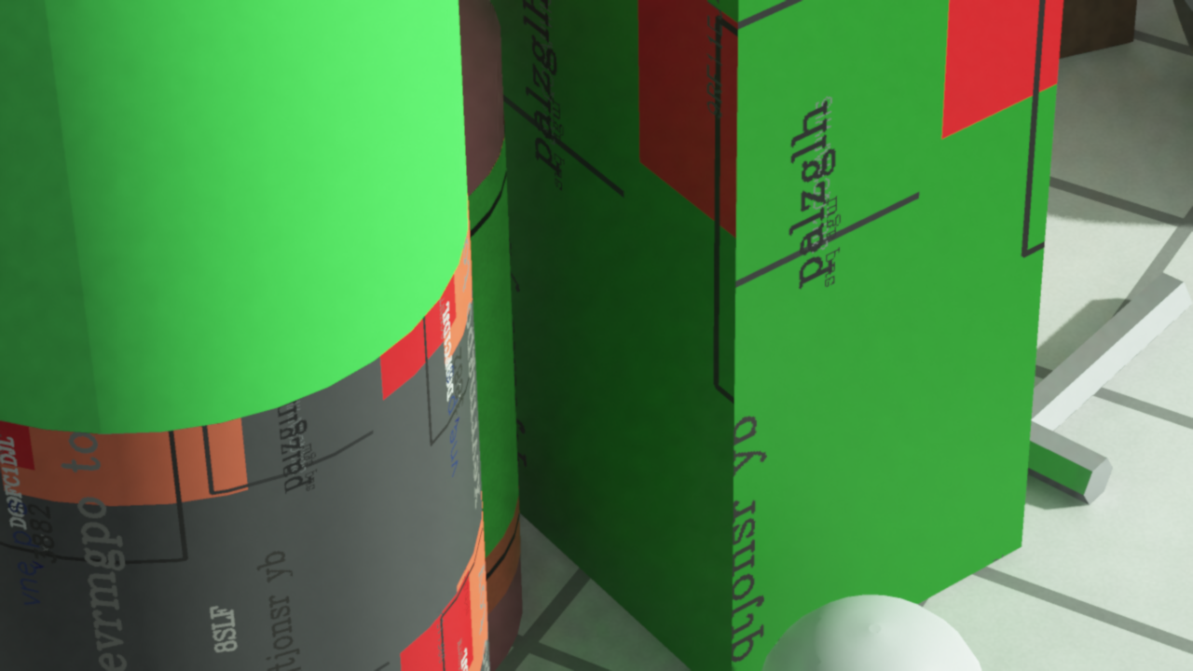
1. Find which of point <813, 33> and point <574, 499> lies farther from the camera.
My answer is point <574, 499>.
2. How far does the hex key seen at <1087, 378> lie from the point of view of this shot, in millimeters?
Depth: 726 millimeters.
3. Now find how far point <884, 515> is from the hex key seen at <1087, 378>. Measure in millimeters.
About 76 millimeters, straight-line.
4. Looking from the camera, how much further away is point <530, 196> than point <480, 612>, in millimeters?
89 millimeters.
